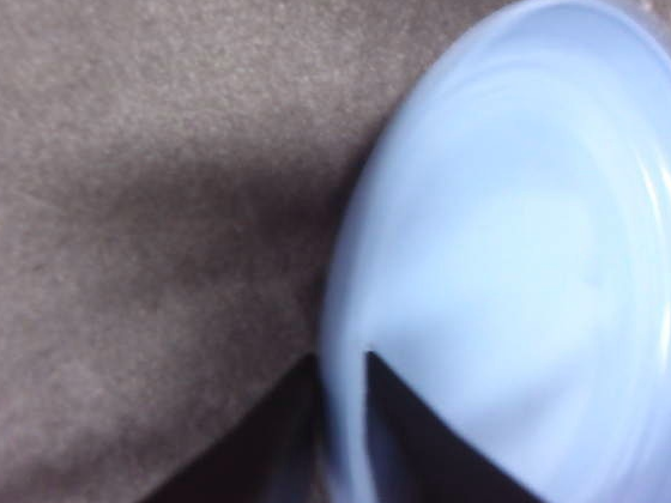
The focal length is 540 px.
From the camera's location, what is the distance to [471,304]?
162 mm

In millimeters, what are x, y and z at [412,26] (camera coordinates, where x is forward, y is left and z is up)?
(158, -23, 66)

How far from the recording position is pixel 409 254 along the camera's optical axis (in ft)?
0.479

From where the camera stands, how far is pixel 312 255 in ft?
0.482

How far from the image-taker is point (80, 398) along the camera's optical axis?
123 millimetres

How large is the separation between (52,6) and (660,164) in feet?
0.653

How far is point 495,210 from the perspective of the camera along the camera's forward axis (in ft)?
0.536

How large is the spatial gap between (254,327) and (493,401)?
0.081 m

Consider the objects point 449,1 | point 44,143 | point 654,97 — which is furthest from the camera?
point 654,97

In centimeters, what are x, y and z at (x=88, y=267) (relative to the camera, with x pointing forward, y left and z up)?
(12.2, 5.5, -0.4)

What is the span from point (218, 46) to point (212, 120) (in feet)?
0.060

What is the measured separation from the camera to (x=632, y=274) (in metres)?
0.203

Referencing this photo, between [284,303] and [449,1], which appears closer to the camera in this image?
[284,303]

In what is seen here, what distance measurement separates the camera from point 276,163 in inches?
5.51

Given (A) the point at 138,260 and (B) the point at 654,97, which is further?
(B) the point at 654,97

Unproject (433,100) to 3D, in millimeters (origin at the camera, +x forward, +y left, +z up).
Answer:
(144, -26, 41)

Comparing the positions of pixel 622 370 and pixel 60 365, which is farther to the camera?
pixel 622 370

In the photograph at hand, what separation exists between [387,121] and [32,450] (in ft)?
0.395

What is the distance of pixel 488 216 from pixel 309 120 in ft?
0.200

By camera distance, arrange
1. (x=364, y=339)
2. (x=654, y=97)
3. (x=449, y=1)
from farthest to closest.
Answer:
(x=654, y=97) > (x=449, y=1) > (x=364, y=339)

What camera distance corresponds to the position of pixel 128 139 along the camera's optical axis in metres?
0.124

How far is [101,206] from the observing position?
12.2 centimetres

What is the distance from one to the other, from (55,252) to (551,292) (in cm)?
14.9
